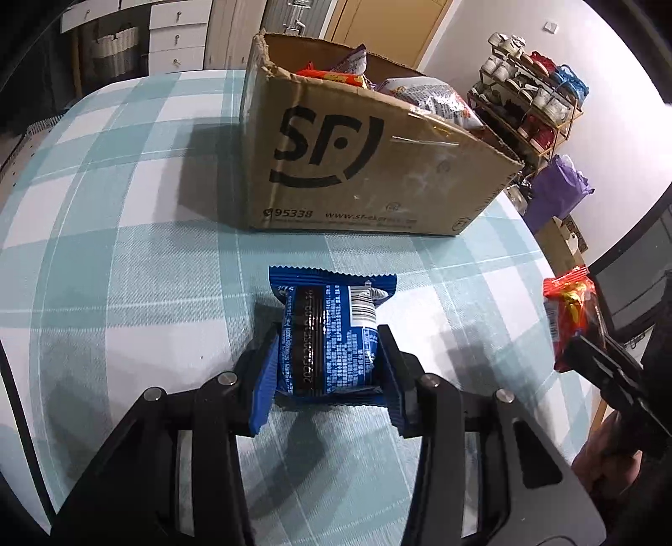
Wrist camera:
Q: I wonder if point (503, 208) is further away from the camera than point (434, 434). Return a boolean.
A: True
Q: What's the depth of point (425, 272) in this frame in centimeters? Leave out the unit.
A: 19.8
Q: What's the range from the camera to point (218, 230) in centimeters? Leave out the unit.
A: 16.3
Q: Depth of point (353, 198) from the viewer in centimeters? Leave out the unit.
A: 15.7
